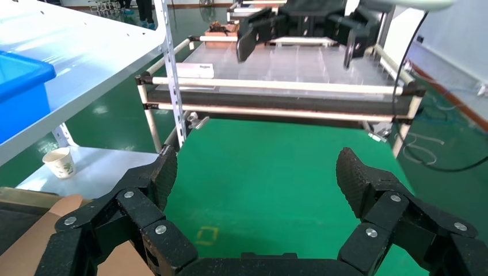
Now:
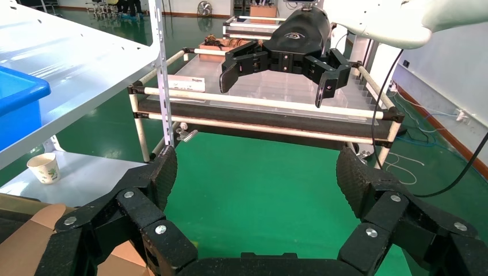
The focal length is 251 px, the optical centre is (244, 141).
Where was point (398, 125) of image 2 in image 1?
[419, 99]
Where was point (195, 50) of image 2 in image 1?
[200, 38]
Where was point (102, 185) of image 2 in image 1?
[117, 177]
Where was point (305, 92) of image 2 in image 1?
[317, 73]
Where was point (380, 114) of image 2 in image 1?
[400, 89]
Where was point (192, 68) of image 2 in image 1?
[199, 56]
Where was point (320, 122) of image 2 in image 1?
[335, 102]
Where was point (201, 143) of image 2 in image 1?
[213, 130]
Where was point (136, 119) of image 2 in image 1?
[146, 111]
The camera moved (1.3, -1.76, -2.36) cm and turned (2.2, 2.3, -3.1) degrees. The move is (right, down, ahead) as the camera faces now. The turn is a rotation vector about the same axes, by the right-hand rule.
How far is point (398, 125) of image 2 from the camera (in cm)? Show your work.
Match in image 1: (419, 99)
Lens distortion: small
Without the rotation = (419, 99) rotated by (-2.2, -2.3, 3.1) degrees = (405, 119)
Shift in x = 405 − 398 = 7 px, too small to triangulate
Depth ≈ 91.1 cm
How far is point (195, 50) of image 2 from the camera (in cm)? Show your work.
Match in image 1: (200, 38)
Lens distortion: small
Without the rotation = (200, 38) rotated by (-2.2, -2.3, 3.1) degrees = (196, 46)
Shift in y = 46 − 50 = -4 px, too small to triangulate
Depth ≈ 147.9 cm
